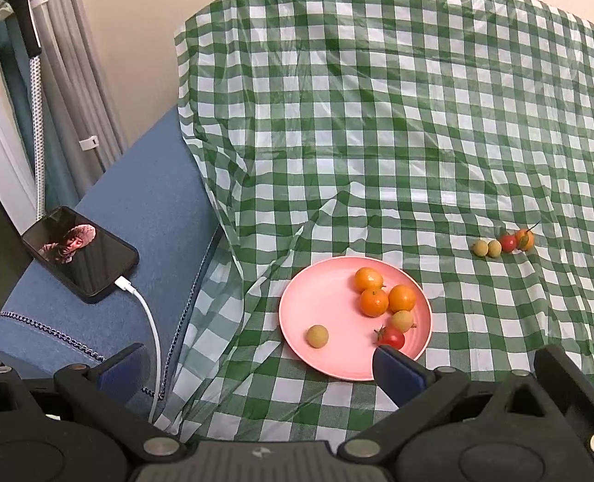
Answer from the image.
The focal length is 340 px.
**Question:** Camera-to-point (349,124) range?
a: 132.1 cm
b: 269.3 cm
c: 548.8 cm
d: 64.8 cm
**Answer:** d

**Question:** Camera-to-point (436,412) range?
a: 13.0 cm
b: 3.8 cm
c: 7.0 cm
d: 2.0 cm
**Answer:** c

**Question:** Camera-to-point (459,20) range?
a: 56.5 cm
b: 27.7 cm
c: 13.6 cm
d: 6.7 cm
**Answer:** a

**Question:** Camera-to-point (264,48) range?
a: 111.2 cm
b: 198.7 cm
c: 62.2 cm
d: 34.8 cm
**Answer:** c

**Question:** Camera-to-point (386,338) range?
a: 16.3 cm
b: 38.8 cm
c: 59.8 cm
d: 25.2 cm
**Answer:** b

